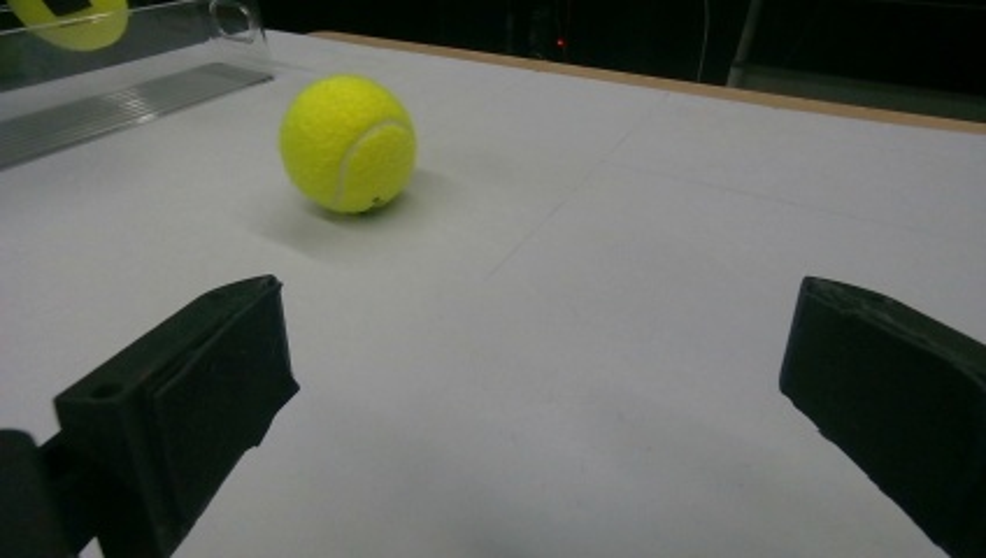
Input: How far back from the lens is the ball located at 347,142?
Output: The range from the camera to the ball located at 347,142 is 225 mm.
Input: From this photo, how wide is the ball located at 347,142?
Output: From the image, the width of the ball located at 347,142 is estimated at 62 mm.
